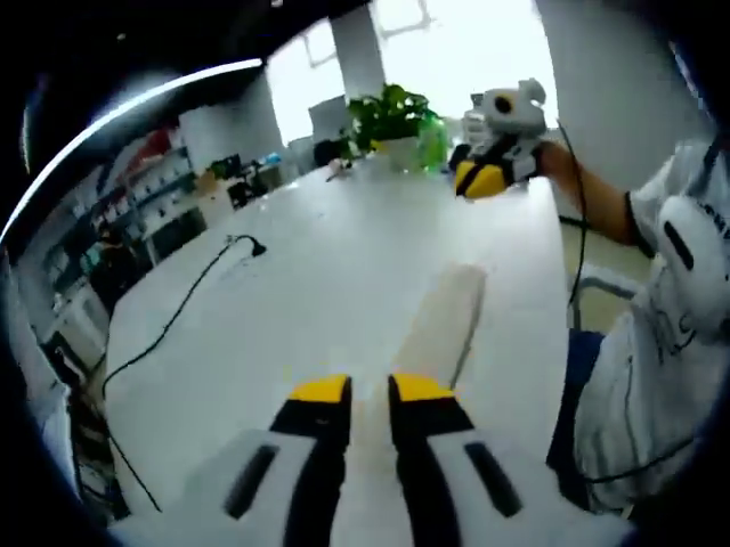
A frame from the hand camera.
### Please report the distance between the lens and the spot at 276,137. Report lengths in m. Roughly is fine. Reply in plain English.
About 3.55 metres.

### What's the z-distance of the spot at 429,398 from the camera? Report lengths in m. Roughly is fine. Reply in plain English.
0.09 metres from the camera.

### Does the spot at 406,153 lie farther from the camera than the spot at 356,276? Yes or no?
yes

### At what distance from the camera does the spot at 202,406 appear? Report lengths in m. Roughly is fine. Reply in plain English.
Roughly 0.21 metres.

### Depth reading at the spot at 209,154? Report lengths in m. Roughly is fine. Reply in plain English.
Its depth is about 3.45 metres.

### What depth does the camera see the spot at 404,245 at? Report lengths in m. Roughly is fine. Reply in plain English.
Depth: 0.42 metres.

